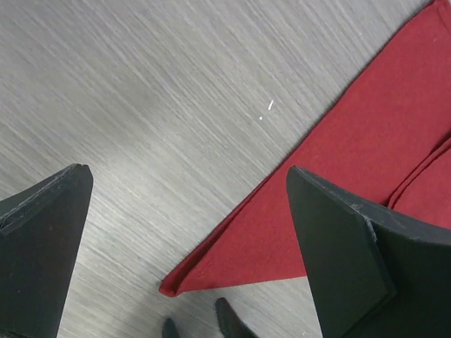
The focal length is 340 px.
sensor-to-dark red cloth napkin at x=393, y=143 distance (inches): 16.7
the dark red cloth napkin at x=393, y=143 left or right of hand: right
